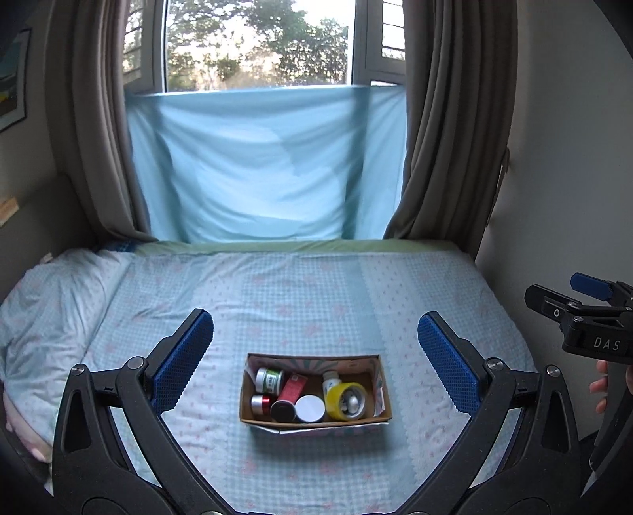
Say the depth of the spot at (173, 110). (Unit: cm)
81.1 cm
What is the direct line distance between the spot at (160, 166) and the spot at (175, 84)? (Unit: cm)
40.1 cm
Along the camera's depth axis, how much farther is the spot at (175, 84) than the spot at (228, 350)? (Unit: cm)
11.9 cm
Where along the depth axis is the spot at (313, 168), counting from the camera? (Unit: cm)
103.9 cm
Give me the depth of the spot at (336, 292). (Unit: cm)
85.7 cm
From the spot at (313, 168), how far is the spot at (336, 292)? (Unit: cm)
54.2 cm
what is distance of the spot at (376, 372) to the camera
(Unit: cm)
53.8 cm
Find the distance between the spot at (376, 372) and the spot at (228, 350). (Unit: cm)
42.5 cm
